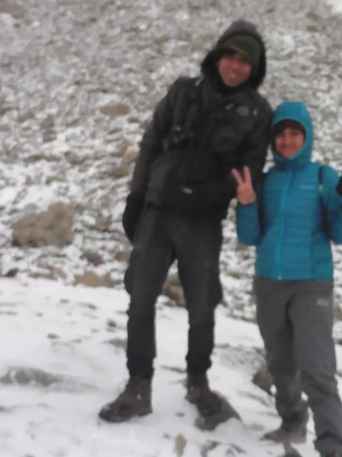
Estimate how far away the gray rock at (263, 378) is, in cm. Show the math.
Endpoints: (264, 365), (264, 392)
Physical size ≈ 22.8 cm
Size in pixels = 392 - 365 = 27 px
Focal length ≈ 530 px
Depth = focal length × physical size / size in pixels = 530 × 22.8 / 27 = 447.6 cm
